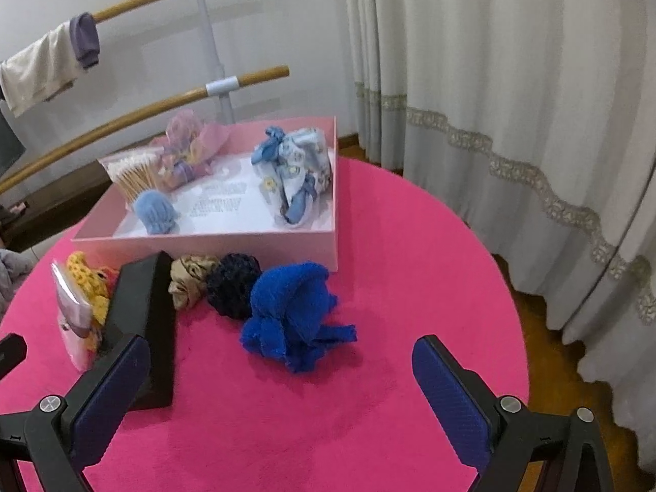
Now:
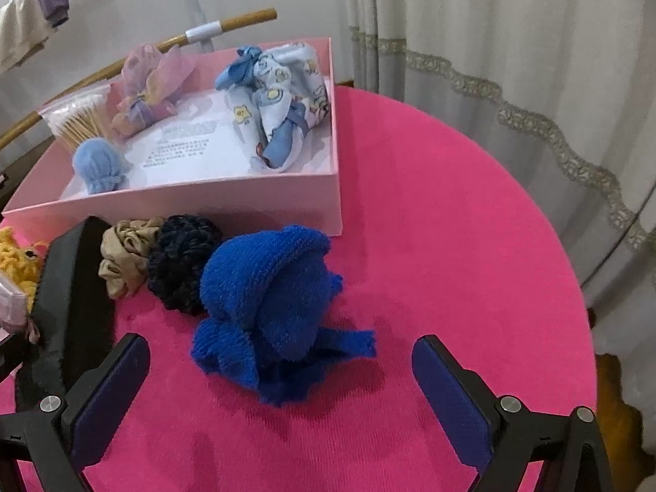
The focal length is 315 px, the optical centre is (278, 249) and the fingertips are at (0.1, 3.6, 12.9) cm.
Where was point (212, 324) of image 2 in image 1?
[256, 319]
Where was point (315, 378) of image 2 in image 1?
[318, 356]
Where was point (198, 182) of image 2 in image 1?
[236, 233]
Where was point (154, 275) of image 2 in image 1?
[213, 292]
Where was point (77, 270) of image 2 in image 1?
[153, 287]
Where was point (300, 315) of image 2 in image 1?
[312, 312]
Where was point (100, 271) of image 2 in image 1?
[170, 289]
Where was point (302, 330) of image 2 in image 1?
[312, 322]
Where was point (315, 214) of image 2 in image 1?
[320, 257]
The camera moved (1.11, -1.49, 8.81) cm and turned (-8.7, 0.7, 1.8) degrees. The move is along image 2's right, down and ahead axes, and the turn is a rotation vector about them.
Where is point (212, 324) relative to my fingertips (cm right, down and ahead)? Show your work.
Same point in image 1: (256, 319)
Lens distortion: small
Without the rotation = (256, 319) rotated by (8.7, -0.7, -1.8) degrees = (254, 271)
Shift in y = 271 - 324 = -53 px
Pixels from centre = 271 - 249 = 22 px
Depth = (focal length * move down - pixels from centre * move ahead) / shift = (315 * (-1.49) - 22 * 8.81) / (-53) = (-469.35 - 193.82) / (-53) = -663.17 / (-53) = 12.5 cm
Right of the camera = (x - centre x) * depth / focal length = (212 - 278) * 12.5 / 315 = -2.6 cm
Down from the camera = (y - centre y) * depth / focal length = (324 - 249) * 12.5 / 315 = 3.0 cm
Offset = (right, down, depth) - fingertips = (-2.6, 3.0, 12.5) - (0.1, 3.6, 12.9) = (-2.7, -0.6, -0.4) cm
Between the fingers? maybe
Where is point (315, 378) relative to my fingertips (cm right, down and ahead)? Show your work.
Same point in image 1: (318, 356)
Lens distortion: small
Without the rotation = (318, 356) rotated by (8.7, -0.7, -1.8) degrees = (315, 304)
Shift in y = 304 - 378 = -74 px
Pixels from centre = 304 - 249 = 55 px
Depth = (focal length * move down - pixels from centre * move ahead) / shift = (315 * (-1.49) - 55 * 8.81) / (-74) = (-469.35 - 484.55) / (-74) = -953.9 / (-74) = 12.9 cm
Right of the camera ~ 1.6 cm
Down from the camera ~ 5.7 cm
Offset = (right, down, depth) - fingertips = (1.6, 5.7, 12.9) - (0.1, 3.6, 12.9) = (1.5, 2.1, 0.0) cm
Between the fingers? no
